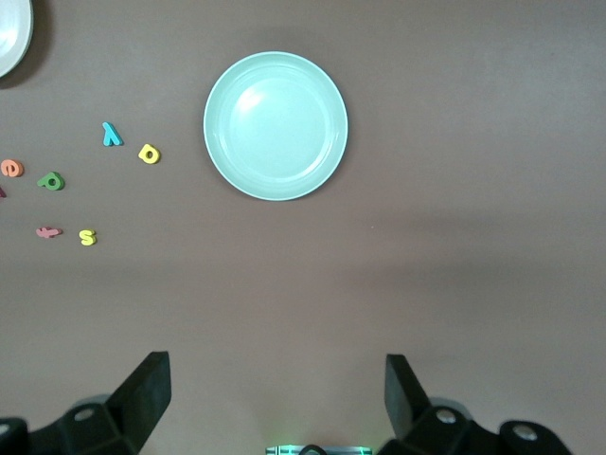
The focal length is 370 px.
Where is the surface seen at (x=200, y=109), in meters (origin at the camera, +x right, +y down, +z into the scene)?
(-0.151, -0.171, 0.523)

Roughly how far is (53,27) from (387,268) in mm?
590

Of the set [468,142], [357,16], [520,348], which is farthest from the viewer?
[520,348]

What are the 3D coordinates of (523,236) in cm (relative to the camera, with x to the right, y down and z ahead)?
(34.3, 1.2, 57.4)

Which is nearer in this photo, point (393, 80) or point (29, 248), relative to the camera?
point (393, 80)

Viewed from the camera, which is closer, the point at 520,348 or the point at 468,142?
the point at 468,142

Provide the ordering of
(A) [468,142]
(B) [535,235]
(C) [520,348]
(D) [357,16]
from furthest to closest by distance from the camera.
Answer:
(C) [520,348]
(B) [535,235]
(A) [468,142]
(D) [357,16]

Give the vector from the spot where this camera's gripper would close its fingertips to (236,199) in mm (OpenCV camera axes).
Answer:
(-94, -104, 394)

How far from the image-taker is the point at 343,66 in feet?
1.671

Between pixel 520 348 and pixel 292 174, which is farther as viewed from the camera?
pixel 520 348

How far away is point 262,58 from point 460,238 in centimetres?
39.7

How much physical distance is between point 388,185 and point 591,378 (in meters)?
0.510

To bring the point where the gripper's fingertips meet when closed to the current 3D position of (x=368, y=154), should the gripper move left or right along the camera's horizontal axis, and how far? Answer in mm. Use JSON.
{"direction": "right", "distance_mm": 104}

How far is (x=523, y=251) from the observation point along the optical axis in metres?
0.580

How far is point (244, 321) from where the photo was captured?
2.007 ft

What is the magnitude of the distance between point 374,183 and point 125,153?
0.373 meters

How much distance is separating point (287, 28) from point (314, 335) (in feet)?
1.540

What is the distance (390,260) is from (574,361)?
1.253 feet

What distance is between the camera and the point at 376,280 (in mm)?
592

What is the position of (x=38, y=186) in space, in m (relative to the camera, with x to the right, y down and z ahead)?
(-0.405, -0.065, 0.551)

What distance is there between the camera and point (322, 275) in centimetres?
59.0

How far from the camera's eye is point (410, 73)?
0.512m

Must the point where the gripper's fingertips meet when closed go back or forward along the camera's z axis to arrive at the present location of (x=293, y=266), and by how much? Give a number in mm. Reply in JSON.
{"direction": "forward", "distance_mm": 422}

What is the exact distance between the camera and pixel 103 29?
0.496 meters

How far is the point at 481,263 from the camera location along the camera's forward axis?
585 millimetres

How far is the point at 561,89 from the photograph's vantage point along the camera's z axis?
20.39 inches

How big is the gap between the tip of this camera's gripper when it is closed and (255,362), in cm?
50.4
